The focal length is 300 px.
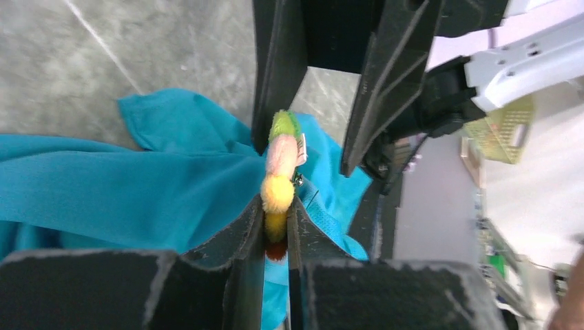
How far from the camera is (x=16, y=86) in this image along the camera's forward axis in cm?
18.2

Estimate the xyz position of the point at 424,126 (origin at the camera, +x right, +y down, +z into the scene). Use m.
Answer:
(0.192, -0.058, 0.427)

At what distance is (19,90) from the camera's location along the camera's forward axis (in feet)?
0.602

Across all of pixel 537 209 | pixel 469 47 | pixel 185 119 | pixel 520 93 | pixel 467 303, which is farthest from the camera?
pixel 537 209

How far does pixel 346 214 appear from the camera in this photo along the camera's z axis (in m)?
0.371

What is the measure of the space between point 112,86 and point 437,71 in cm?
38.4

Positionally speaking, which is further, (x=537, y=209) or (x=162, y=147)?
(x=537, y=209)

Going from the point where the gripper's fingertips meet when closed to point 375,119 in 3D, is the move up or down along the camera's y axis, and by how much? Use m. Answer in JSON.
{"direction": "up", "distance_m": 0.042}

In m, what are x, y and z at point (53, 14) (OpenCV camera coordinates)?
(-0.165, -0.106, 0.204)

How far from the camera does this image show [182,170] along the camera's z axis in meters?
0.212

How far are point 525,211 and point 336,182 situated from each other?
1.711 metres

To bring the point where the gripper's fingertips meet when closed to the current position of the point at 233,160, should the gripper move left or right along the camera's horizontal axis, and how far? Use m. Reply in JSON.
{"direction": "left", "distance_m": 0.038}

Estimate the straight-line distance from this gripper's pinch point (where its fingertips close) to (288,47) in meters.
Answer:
0.082

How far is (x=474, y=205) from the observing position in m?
0.767

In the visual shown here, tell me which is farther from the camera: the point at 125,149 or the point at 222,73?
the point at 222,73

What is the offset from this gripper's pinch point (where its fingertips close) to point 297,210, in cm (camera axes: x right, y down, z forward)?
(0.9, 0.0, -3.1)

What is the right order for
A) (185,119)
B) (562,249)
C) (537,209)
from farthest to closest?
1. (562,249)
2. (537,209)
3. (185,119)

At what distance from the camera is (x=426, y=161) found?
0.597 m

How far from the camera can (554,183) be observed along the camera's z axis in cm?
133.2

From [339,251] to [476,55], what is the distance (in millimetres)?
399

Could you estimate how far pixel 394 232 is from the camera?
0.450 m

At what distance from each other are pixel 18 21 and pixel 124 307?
0.249 meters

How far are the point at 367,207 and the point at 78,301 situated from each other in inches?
16.20

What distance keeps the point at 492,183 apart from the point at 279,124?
1.625m

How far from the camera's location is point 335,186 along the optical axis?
36.2 centimetres

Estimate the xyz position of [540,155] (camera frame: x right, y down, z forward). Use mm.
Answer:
(1008, -45, 1186)

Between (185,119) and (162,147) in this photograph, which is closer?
(162,147)
